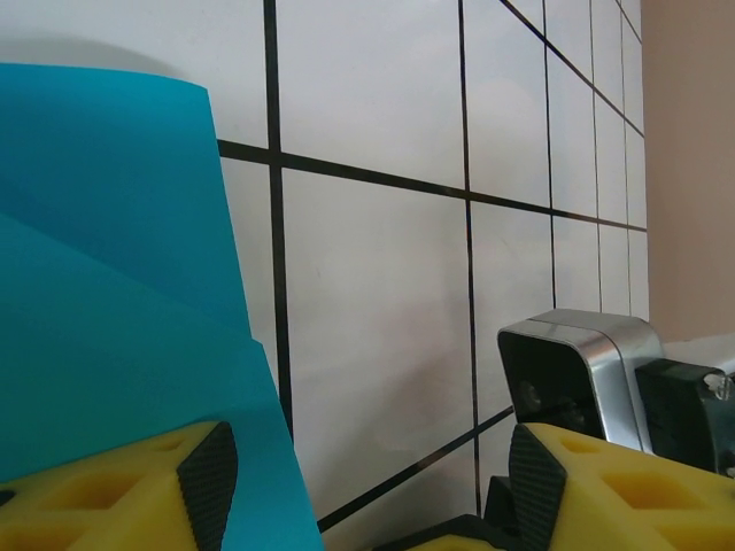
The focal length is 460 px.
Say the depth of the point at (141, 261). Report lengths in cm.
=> Approximately 8.5 cm.
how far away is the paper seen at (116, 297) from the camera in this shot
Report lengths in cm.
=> Approximately 7.8 cm.
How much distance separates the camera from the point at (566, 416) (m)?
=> Approximately 0.122 m.
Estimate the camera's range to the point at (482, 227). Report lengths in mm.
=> Approximately 201 mm.
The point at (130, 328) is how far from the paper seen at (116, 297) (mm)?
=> Approximately 6 mm.
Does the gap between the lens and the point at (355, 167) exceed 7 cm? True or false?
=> True.
